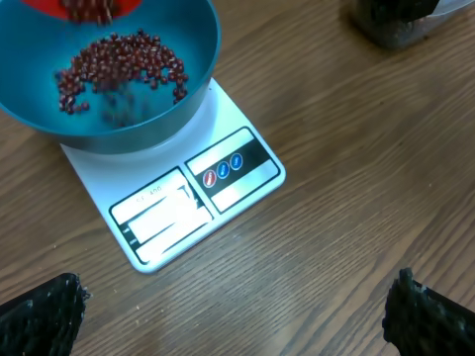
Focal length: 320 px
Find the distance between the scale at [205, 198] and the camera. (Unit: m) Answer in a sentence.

I'd estimate 0.273 m.

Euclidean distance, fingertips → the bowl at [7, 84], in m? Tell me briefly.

Looks like 0.235 m.

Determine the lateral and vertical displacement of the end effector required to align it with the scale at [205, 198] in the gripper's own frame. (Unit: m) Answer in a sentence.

You'd move 0.029 m to the left and 0.062 m down.

